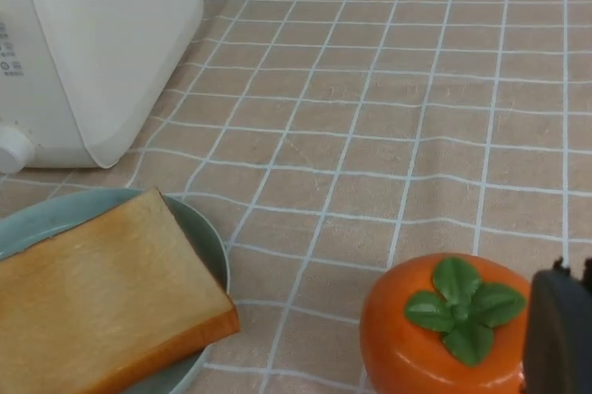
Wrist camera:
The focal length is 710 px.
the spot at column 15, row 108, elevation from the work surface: 3 in.
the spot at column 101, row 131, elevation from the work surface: 2 in.
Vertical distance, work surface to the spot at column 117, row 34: 4 in.
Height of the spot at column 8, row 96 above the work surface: 3 in.
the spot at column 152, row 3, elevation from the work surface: 3 in.
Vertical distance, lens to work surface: 12 in.
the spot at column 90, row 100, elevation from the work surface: 3 in.
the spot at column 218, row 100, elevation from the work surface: 0 in.
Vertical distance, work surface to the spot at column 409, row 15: 0 in.
